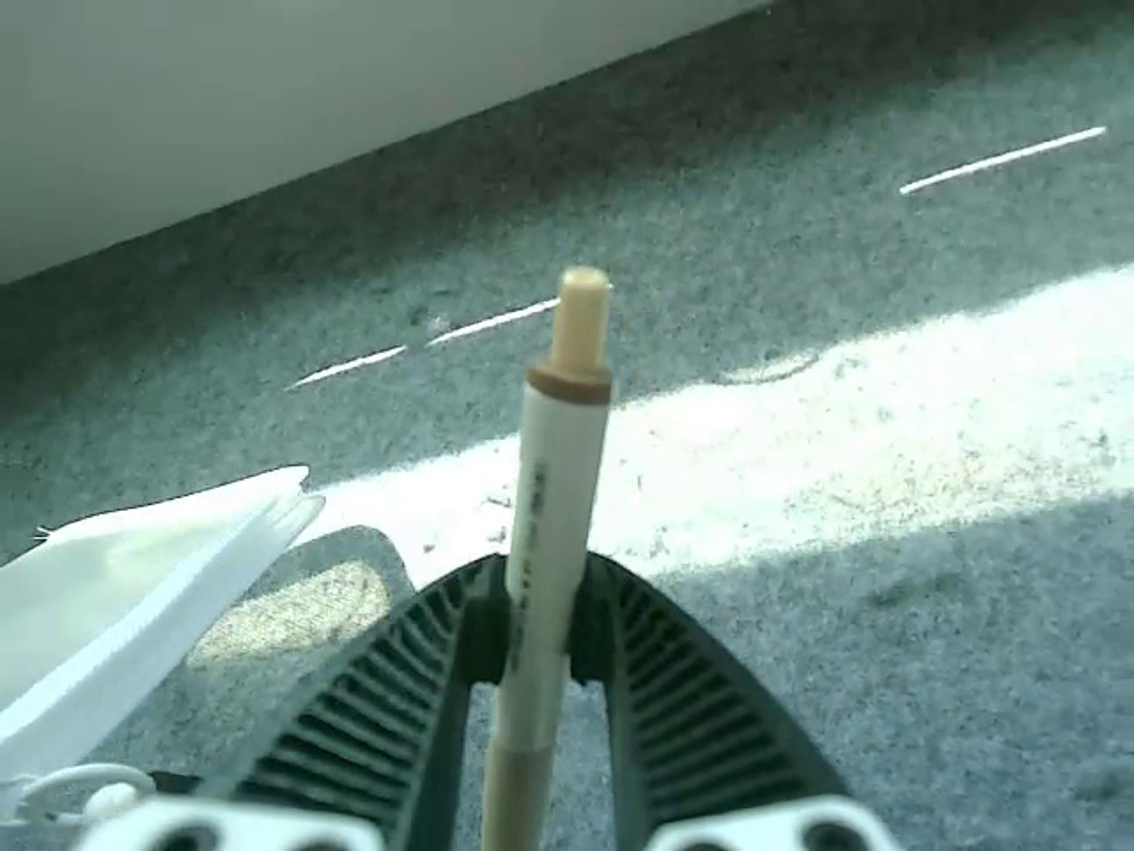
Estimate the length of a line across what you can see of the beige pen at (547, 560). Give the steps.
Physical size ≈ 1.1 cm
Edges: (509, 555), (585, 565)
Apparent size = √((585 - 509)² + (565 - 555)²) = 77 px
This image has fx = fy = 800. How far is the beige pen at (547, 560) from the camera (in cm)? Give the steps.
Depth = focal length × physical size / apparent size = 800 × 1.1 / 77 = 11.4 cm
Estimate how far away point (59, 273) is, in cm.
53.4
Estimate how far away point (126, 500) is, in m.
0.416
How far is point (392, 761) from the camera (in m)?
0.086
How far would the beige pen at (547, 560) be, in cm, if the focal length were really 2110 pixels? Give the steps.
Depth = focal length × physical size / apparent size = 2110 × 1.1 / 77 = 30.1 cm
